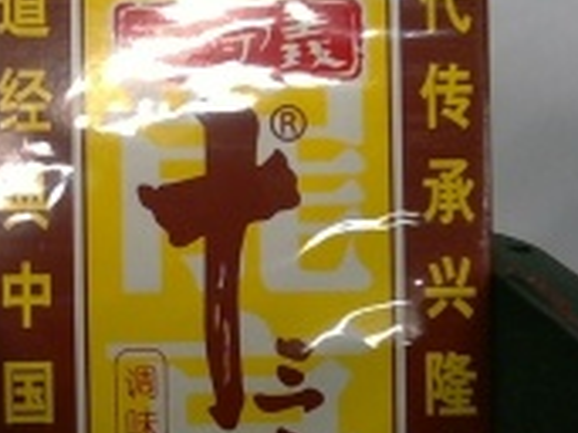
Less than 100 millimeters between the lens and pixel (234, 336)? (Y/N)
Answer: Y
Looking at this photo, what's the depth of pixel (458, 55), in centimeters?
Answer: 7.9 centimeters
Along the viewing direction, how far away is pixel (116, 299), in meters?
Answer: 0.074 meters
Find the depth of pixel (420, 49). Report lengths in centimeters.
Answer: 7.8 centimeters
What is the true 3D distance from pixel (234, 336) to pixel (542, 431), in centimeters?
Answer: 3.2 centimeters
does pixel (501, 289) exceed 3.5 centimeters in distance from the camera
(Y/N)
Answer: Y
